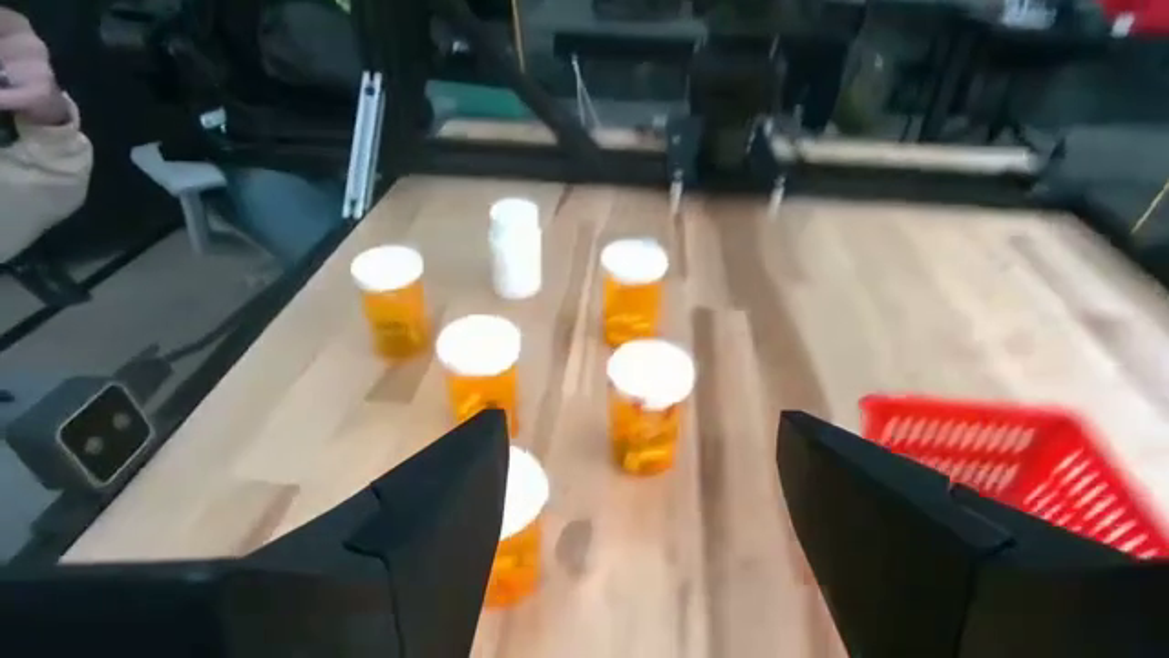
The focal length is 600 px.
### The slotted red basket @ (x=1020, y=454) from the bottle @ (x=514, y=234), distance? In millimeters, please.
It's about 344 mm.

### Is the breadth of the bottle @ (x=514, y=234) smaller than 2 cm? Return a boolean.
False

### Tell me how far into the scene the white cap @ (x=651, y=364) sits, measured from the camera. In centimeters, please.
The camera is 31.7 cm from the white cap @ (x=651, y=364).

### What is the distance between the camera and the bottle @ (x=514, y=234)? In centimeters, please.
It's 44.4 cm away.

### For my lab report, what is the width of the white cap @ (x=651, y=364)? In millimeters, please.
That'd be about 46 mm.

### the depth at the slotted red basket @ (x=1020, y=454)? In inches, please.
Close to 12.4 in.

